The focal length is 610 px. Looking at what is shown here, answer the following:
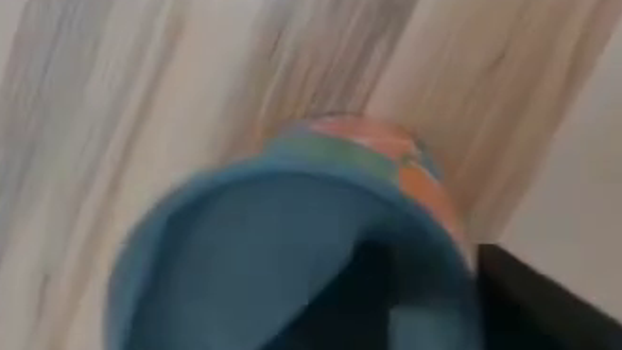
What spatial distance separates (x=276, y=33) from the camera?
0.142m

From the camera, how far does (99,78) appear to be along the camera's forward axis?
5.90 inches

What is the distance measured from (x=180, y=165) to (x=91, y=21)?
0.039 metres

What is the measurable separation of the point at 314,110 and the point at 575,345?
0.089 meters

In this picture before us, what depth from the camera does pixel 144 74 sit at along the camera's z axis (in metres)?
0.148

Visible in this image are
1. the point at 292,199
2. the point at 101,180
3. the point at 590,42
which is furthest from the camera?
the point at 101,180

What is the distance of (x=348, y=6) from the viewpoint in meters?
0.138

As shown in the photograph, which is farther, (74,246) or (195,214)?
(74,246)

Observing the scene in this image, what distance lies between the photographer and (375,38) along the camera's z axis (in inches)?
5.46

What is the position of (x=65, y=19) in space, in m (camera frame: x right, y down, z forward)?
(-0.057, -0.036, 0.149)

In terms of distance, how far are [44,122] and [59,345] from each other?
0.185 ft

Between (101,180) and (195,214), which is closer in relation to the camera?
(195,214)

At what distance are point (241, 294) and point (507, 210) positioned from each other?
0.068 m

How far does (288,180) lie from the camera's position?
105mm

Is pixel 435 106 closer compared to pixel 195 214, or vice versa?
pixel 195 214

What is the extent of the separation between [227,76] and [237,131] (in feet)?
0.042

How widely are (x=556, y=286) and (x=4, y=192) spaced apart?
0.434 feet

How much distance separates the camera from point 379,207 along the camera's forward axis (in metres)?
0.103

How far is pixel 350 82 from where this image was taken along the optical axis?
141mm

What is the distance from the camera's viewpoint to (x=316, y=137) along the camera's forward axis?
0.117 meters

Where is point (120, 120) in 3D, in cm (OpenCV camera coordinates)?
(-4.5, -1.3, 15.1)

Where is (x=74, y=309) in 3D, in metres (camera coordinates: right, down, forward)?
(-0.059, 0.034, 0.160)

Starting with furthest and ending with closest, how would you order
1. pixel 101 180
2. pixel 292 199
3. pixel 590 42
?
pixel 101 180 → pixel 590 42 → pixel 292 199
